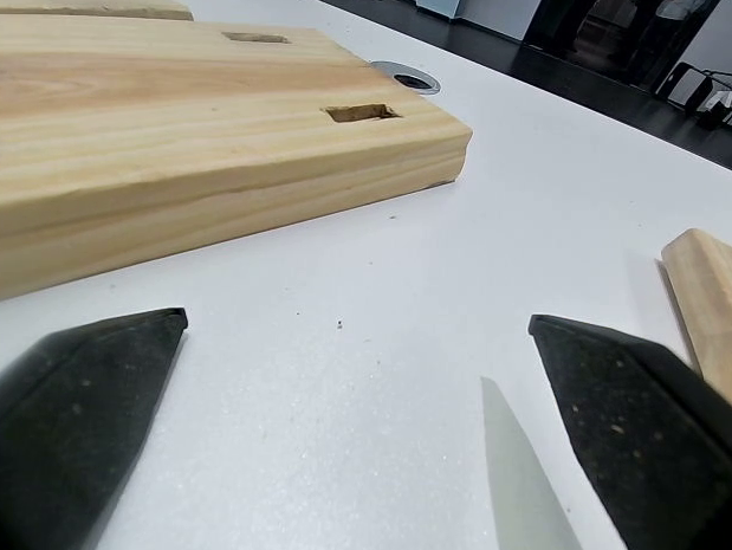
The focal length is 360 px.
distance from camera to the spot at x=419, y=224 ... 0.167 meters
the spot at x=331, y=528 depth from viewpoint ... 0.076 meters
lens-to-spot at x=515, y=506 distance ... 0.087 meters
